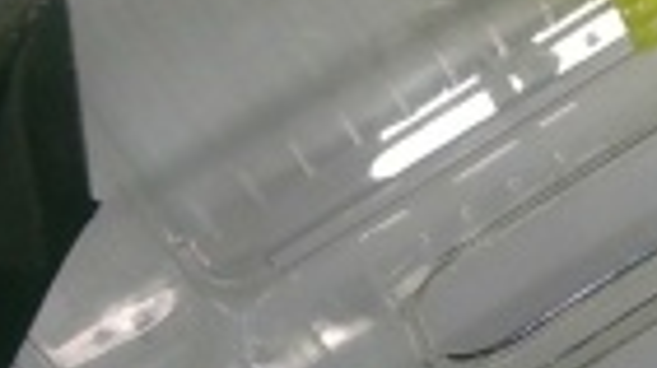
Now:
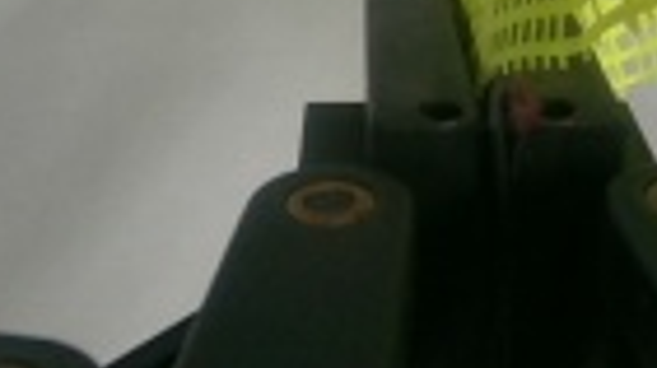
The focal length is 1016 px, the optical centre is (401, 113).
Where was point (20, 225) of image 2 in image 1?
out of view
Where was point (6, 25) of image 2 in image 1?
out of view
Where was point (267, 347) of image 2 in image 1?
on the gripper
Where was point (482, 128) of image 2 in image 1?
on the gripper
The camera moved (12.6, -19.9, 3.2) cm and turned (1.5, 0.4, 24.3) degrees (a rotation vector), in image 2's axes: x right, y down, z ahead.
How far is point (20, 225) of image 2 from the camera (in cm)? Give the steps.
In image 1: out of view, so can't triangulate
Depth by eye ~ 15.1 cm
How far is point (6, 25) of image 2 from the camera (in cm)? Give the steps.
In image 1: out of view, so can't triangulate
Depth by eye ~ 14.7 cm
